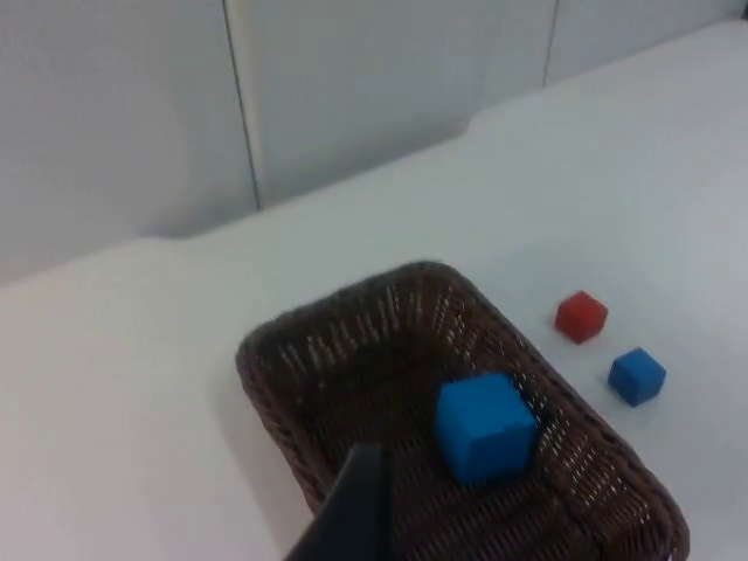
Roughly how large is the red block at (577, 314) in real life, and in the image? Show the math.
Physical span ≈ 3.8 cm
Opposite edges: (562, 303), (599, 331)
Apparent span = √((599 - 562)² + (331 - 303)²) = 46 px
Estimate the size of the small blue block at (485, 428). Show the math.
Physical span ≈ 6.9 cm
Opposite edges: (473, 379), (498, 476)
Apparent span = √((498 - 473)² + (476 - 379)²) = 100 px
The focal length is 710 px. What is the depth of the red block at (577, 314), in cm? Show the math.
Distance = focal length · physical span / apparent span = 710 · 3.8 / 46 = 58.7 cm
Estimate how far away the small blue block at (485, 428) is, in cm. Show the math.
Distance = focal length · physical span / apparent span = 710 · 6.9 / 100 = 49.0 cm
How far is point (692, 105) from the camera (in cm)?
88.7
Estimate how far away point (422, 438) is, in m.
0.530
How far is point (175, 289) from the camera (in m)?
0.664
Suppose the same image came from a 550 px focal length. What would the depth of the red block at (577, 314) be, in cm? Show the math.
Distance = focal length · physical span / apparent span = 550 · 3.8 / 46 = 45.4 cm
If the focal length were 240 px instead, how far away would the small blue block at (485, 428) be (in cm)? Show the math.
Distance = focal length · physical span / apparent span = 240 · 6.9 / 100 = 16.6 cm
